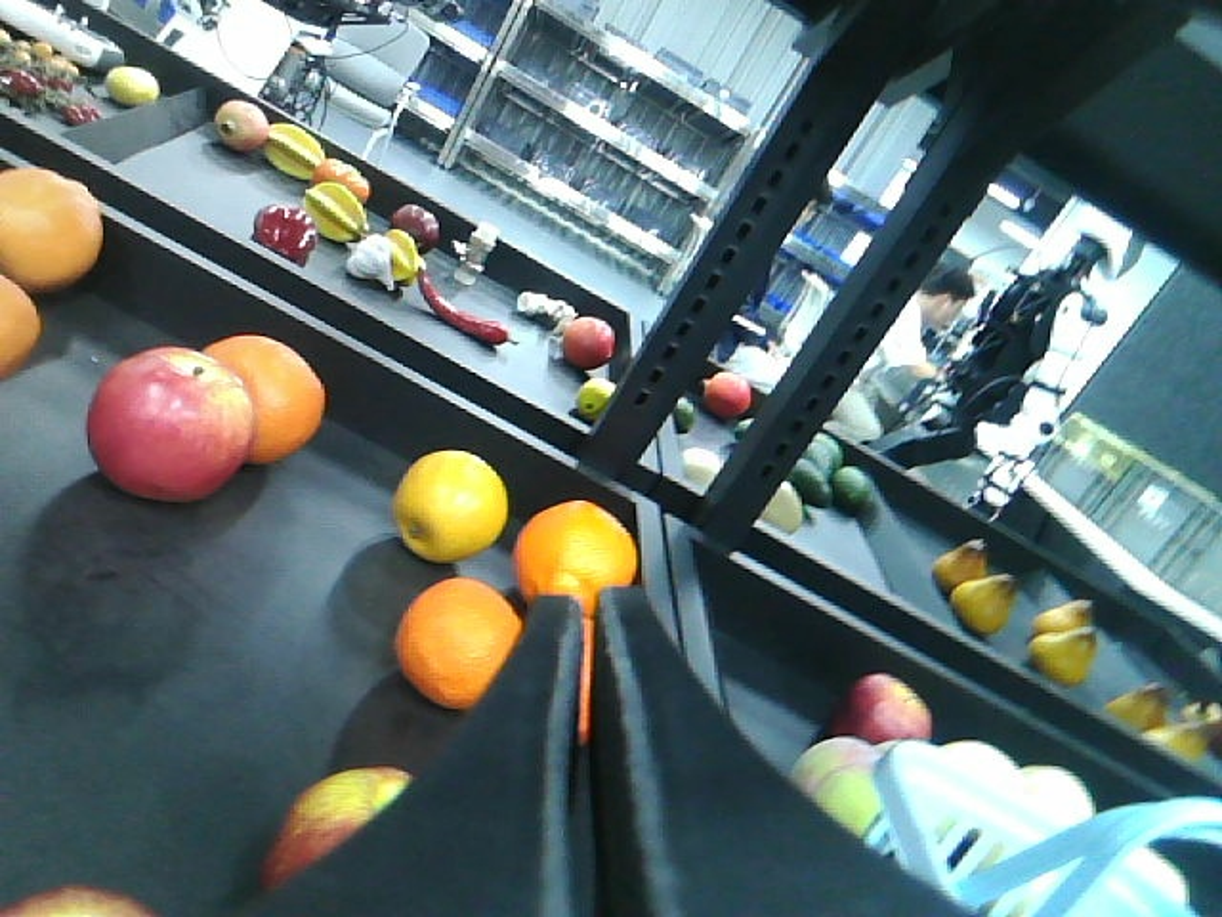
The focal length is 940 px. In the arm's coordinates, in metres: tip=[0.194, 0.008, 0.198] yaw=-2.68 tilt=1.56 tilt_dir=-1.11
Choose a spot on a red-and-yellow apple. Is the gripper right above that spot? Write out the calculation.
Red-and-yellow apple: at (335, 814)
Where the gripper would land: below the picture
Offset right in the picture ≈ 0.026 m
Offset up in the picture ≈ 0.180 m
Picture right, in the arm's axes = (cos(yaw), sin(yaw)) = (cos(-2.68), sin(-2.68)) = (-0.895, -0.445)
Picture up, in the arm's axes = (-sin(yaw), cos(yaw)) = (0.445, -0.895)
Move = offset right * picture right + offset up * picture up = 0.026 * (-0.895, -0.445) + 0.180 * (0.445, -0.895) = (0.057, -0.173) m
Target = tip + move = (0.194, 0.008) + (0.057, -0.173) = (0.251, -0.165) m
Distance to move = sqrt(0.057^2 + (-0.173)^2) = 0.182 m
Lined up (within 0.02 m)? 0.182 >= 0.02, so no
